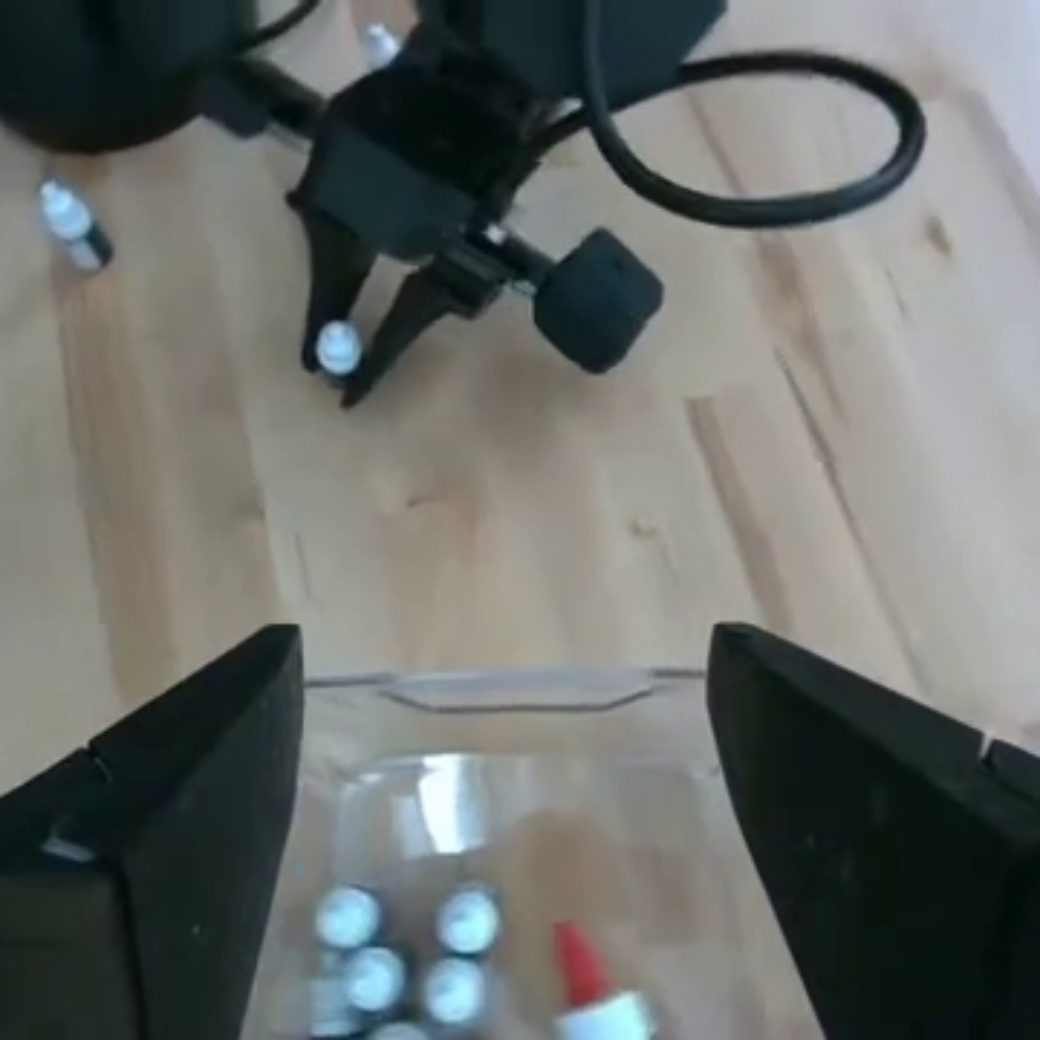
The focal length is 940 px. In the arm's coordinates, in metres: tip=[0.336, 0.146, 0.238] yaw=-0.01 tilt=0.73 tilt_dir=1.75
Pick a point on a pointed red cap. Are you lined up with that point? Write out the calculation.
Pointed red cap: pixel (579, 966)
Going straight down, the gripper lands at: (581, 802)
Error right in the image ≈ -0.002 m
Error up in the image ≈ -0.052 m
Image right, in the arm's axes = (cos(yaw), sin(yaw)) = (cos(-0.01), sin(-0.01)) = (1.000, -0.010)
Image up, in the arm's axes = (-sin(yaw), cos(yaw)) = (0.010, 1.000)
Move = error right × image right + error up × image up = -0.002 × (1.000, -0.010) + (-0.052) × (0.010, 1.000) = (-0.003, -0.052) m
New position = tip + move = (0.336, 0.146) + (-0.003, -0.052) = (0.333, 0.094) m
Distance to move = √((-0.003)² + (-0.052)²) = 0.052 m
Lined up (within 0.02 m)? 0.052 ≥ 0.02, so no
